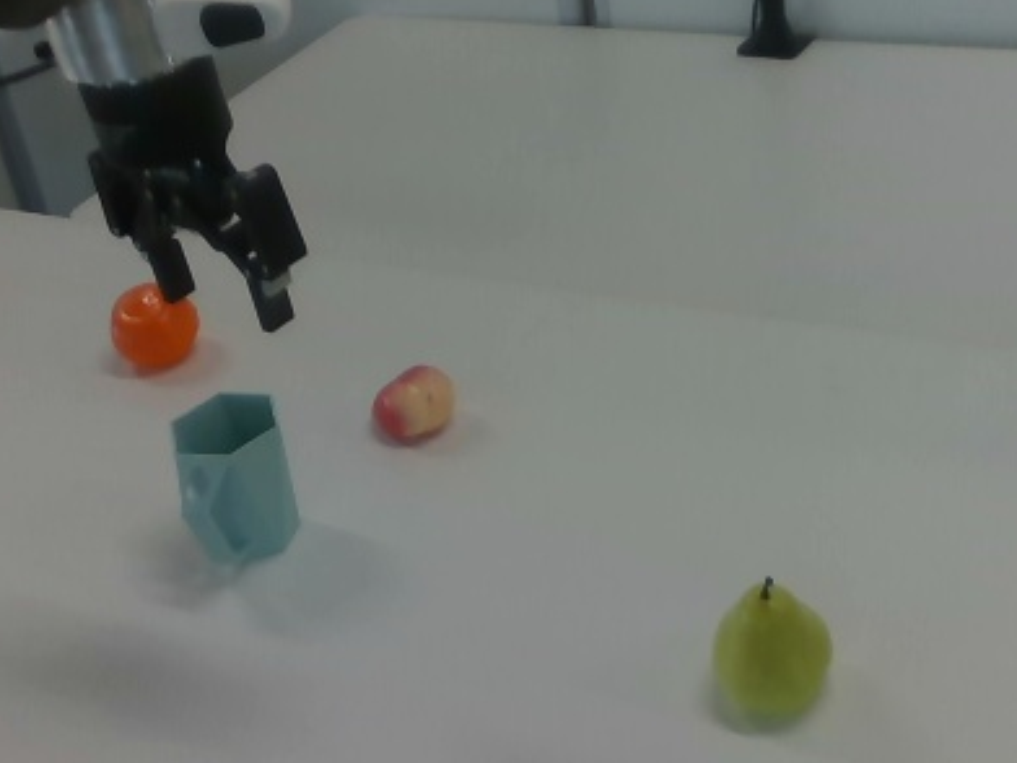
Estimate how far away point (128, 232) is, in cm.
97.2
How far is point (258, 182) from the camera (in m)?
0.876
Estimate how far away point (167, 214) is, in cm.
92.9
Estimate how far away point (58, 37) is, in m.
0.837
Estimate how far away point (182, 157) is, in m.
0.874
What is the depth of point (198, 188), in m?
0.893
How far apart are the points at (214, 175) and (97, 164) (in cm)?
9.9
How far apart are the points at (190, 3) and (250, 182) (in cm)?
10.1
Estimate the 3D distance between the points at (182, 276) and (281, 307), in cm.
10.0
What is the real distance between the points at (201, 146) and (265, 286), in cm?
8.9
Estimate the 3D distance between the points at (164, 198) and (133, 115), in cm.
7.4
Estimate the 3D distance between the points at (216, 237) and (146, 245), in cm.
8.4
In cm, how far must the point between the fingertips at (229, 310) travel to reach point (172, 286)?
4.5
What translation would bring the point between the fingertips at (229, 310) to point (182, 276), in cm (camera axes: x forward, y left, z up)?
2.1, 3.4, 2.2
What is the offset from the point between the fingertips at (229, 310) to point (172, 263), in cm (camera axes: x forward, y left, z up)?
1.3, 3.8, 3.0
